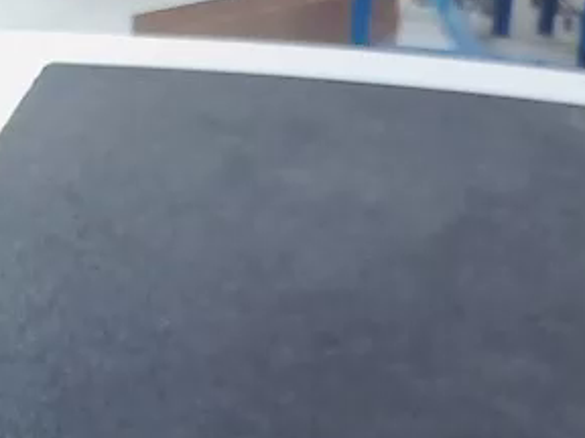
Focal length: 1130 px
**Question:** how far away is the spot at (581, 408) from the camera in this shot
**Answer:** The camera sees the spot at (581, 408) at a depth of 0.505 m.

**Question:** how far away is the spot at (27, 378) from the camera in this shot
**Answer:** The camera sees the spot at (27, 378) at a depth of 0.490 m.

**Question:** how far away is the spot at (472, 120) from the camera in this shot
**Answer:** The camera sees the spot at (472, 120) at a depth of 0.894 m.

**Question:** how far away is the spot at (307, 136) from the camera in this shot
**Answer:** The camera sees the spot at (307, 136) at a depth of 0.820 m.

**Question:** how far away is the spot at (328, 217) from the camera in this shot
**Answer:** The camera sees the spot at (328, 217) at a depth of 0.685 m.

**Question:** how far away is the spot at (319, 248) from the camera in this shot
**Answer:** The camera sees the spot at (319, 248) at a depth of 0.643 m.

